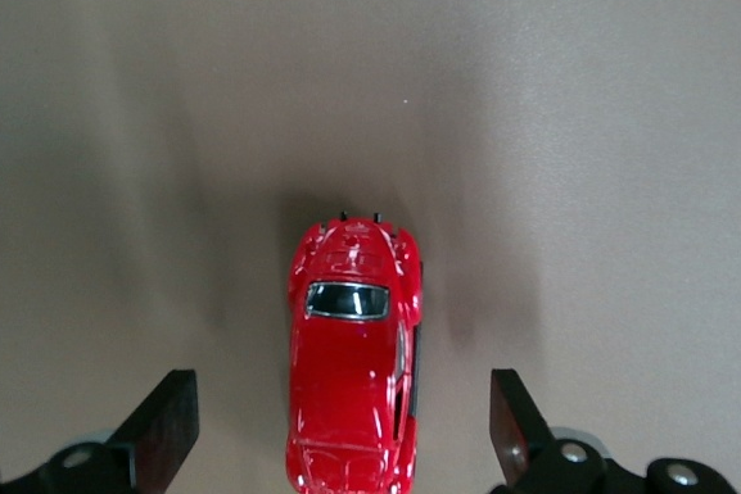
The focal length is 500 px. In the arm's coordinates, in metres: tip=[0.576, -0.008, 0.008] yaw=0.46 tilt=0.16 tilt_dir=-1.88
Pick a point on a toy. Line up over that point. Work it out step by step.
Toy: at (353, 295)
Going straight down, the gripper lands at: (345, 379)
Error right in the image: about 0.007 m
Error up in the image: about 0.038 m
Image right, in the arm's axes = (cos(yaw), sin(yaw)) = (cos(0.46), sin(0.46)) = (0.896, 0.444)
Image up, in the arm's axes = (-sin(yaw), cos(yaw)) = (-0.444, 0.896)
Move = error right * image right + error up * image up = 0.007 * (0.896, 0.444) + 0.038 * (-0.444, 0.896) = (-0.011, 0.037) m
New position = tip + move = (0.576, -0.008) + (-0.011, 0.037) = (0.565, 0.029) m
Distance to move = sqrt((-0.011)^2 + 0.037^2) = 0.039 m
Lined up before the move (within 0.02 m)? 0.039 >= 0.02, so no
